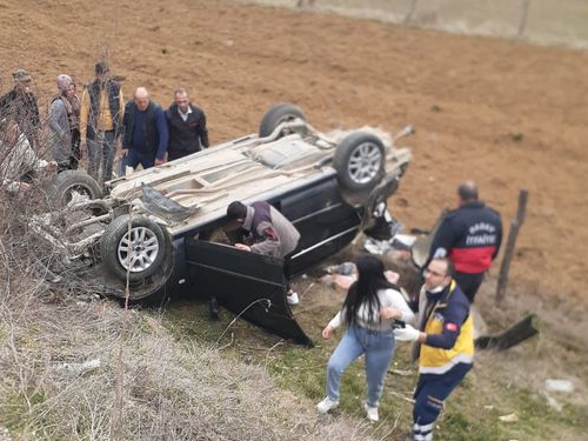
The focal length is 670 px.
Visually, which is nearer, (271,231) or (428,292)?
(428,292)

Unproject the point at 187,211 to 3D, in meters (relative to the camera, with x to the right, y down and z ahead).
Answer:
(-0.94, -0.08, 5.89)

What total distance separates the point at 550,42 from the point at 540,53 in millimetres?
982

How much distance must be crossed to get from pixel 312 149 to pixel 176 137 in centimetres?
160

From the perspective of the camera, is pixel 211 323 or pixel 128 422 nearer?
pixel 128 422

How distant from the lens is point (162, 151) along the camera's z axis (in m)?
7.43

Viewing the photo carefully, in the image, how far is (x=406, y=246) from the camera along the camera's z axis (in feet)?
27.3

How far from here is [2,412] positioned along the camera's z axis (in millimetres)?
3699

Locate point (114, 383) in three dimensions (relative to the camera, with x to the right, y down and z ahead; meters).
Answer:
(-1.12, 1.02, 4.16)

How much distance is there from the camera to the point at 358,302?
4.91m

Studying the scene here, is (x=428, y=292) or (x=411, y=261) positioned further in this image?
(x=411, y=261)

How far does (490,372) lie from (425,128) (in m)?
6.90

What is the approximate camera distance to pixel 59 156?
234 inches

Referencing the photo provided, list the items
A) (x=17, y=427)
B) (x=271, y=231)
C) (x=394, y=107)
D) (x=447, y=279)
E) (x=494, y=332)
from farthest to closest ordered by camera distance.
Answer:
(x=394, y=107), (x=494, y=332), (x=271, y=231), (x=447, y=279), (x=17, y=427)

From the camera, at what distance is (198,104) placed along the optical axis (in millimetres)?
10802

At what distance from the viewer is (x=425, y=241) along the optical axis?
26.8 ft

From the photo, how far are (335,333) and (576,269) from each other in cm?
528

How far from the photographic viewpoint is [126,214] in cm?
563

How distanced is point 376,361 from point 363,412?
63cm

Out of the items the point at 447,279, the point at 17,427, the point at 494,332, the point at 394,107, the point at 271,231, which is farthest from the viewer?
the point at 394,107

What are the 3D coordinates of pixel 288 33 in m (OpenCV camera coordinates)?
(-0.12, -4.10, 14.72)

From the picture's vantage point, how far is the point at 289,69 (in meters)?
13.6

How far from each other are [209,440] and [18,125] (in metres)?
2.89
